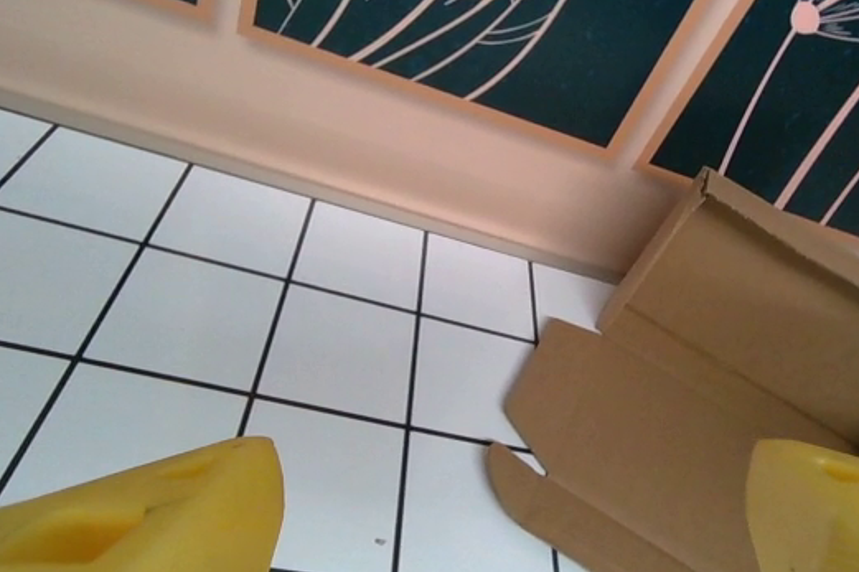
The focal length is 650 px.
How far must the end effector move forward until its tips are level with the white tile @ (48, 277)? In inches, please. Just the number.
11.0
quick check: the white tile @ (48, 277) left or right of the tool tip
left
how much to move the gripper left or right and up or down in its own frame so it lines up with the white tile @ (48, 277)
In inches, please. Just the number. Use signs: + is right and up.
-11.4, -5.2
